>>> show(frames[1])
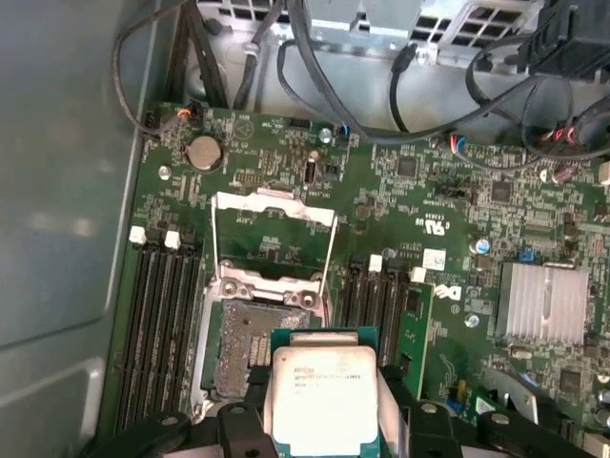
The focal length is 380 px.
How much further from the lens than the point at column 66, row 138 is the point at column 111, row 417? about 5.6 centimetres
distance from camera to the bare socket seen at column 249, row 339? about 22.0 centimetres
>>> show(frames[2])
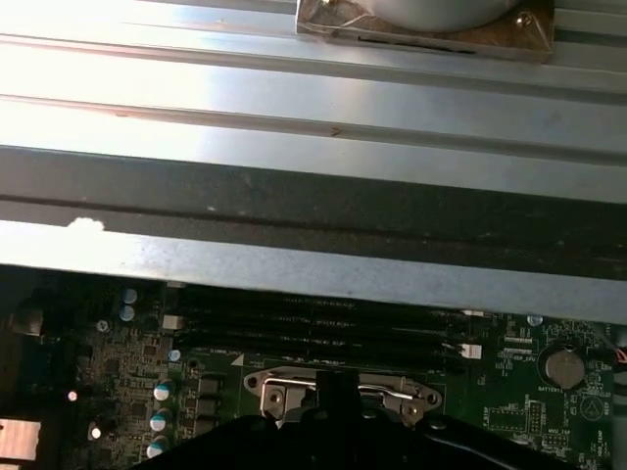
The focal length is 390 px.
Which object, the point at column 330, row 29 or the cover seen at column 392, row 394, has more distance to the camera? the point at column 330, row 29
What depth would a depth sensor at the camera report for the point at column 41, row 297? about 18.8 centimetres
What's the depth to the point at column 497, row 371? about 20.4 centimetres
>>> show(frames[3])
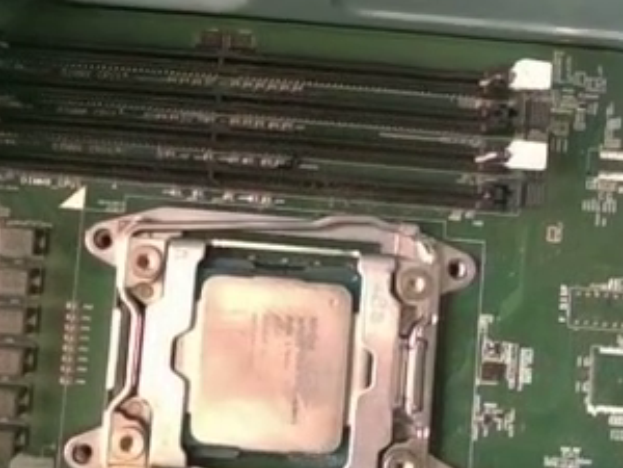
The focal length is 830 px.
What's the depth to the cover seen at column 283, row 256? about 21.8 centimetres
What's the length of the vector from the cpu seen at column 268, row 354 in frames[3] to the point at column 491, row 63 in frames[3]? about 9.7 centimetres
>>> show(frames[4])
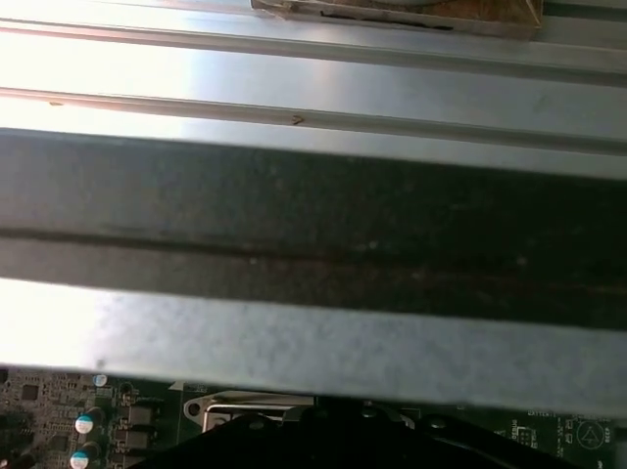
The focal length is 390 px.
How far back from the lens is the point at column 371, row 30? about 21.7 centimetres
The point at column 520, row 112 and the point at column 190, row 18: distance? about 19.1 centimetres
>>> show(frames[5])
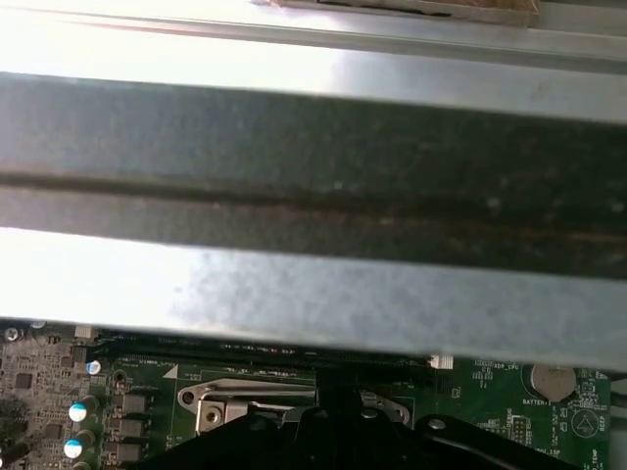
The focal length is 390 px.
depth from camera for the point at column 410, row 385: about 17.3 centimetres
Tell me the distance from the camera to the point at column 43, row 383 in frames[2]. about 19.6 centimetres
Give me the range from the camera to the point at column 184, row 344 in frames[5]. about 17.3 centimetres
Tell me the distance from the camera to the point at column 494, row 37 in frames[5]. about 21.3 centimetres
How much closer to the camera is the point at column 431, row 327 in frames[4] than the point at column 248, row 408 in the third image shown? 17.9 centimetres
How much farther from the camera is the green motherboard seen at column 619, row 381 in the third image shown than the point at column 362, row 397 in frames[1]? 7.2 centimetres
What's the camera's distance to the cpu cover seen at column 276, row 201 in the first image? about 22.7 centimetres
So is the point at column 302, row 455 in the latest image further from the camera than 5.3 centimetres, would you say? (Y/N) Y
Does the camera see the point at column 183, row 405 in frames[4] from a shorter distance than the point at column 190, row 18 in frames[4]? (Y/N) Y
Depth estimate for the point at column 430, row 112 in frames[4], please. about 21.2 centimetres
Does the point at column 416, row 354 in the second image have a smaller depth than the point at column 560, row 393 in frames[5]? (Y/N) N
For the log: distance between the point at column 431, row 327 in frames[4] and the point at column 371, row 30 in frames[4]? about 22.6 centimetres
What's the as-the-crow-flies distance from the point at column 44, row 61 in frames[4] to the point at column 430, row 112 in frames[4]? about 21.5 centimetres
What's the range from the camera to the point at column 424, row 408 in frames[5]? about 17.4 centimetres
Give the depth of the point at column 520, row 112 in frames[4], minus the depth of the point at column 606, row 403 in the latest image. 3.8 centimetres
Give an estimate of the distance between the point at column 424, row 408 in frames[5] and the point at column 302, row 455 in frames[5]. about 10.3 centimetres
